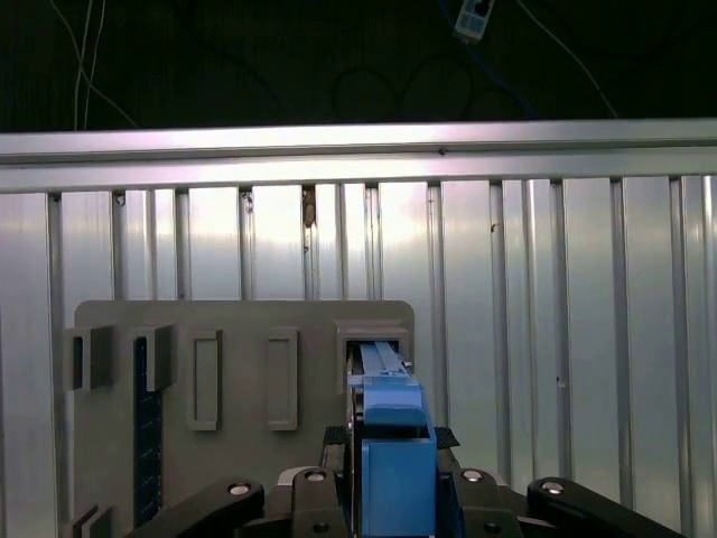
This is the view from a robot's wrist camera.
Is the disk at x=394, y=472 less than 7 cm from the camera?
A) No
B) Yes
A) No
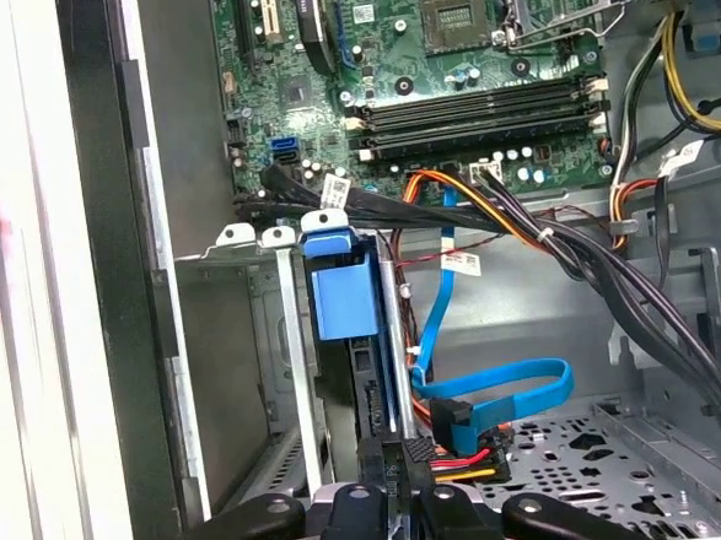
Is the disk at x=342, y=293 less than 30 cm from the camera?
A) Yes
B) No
A) Yes
